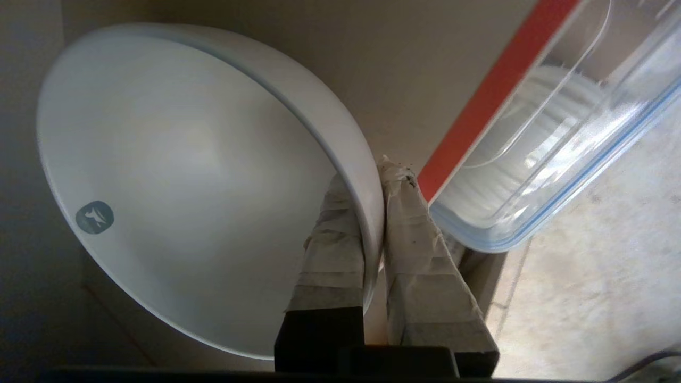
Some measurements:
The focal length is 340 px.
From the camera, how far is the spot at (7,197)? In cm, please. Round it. Around 28 centimetres.
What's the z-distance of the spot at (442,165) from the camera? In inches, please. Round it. Approximately 5 inches.
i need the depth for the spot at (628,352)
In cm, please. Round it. The depth is 58 centimetres.
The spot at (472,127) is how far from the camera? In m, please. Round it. About 0.12 metres.
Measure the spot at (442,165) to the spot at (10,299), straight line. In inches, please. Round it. 18 inches or so.
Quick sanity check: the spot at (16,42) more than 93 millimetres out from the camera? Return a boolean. true
